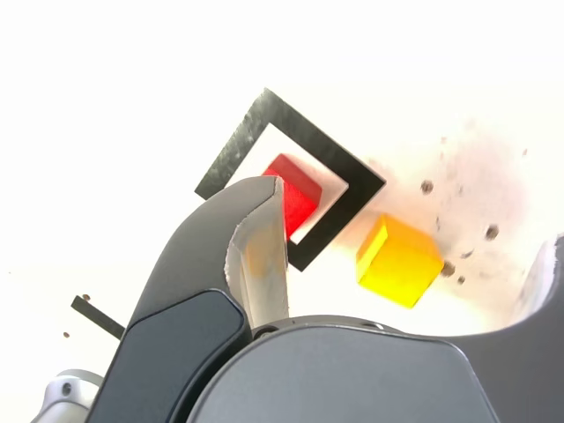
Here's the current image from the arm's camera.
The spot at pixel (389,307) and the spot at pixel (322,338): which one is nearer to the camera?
the spot at pixel (322,338)
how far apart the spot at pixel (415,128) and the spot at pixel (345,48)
2.6 in
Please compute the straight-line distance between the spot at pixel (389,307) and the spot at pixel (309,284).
2.6 in
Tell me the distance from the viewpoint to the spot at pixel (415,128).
8.6 in
